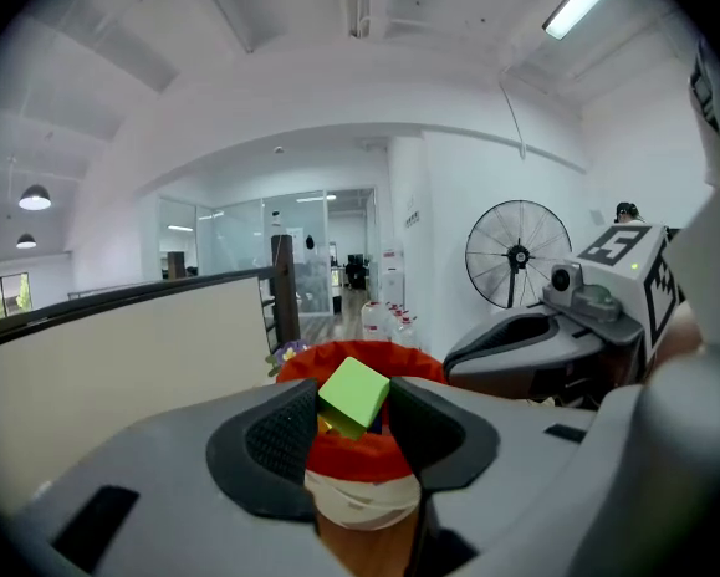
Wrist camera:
- the depth at the spot at (238, 277)? Report lengths in millimeters.
- 753 mm
- Am I right that the spot at (260, 213) is closer to the camera than the container at (364, 455), or not? Answer yes or no.
- no
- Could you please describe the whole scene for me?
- A gripper holds a light green block above a container with a red lining, in a bright room with white walls. A second gripper with black-and-white markers is on the right, near a large round fan. Glass partitions, a doorway and some clear bottles can be seen in the background.
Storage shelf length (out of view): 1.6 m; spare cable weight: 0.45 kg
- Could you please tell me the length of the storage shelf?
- The storage shelf is 1.6 m long.
- Distance from camera: which is greater, the green block at (353, 393) or the spot at (212, 343)?
- the spot at (212, 343)
- For the spot at (394, 291) and the spot at (350, 402), whose distance to the camera is larger?
- the spot at (394, 291)
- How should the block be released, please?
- Lower it, then open the jaws gently.
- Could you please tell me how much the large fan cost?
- Sorry, the photo can't show its price.
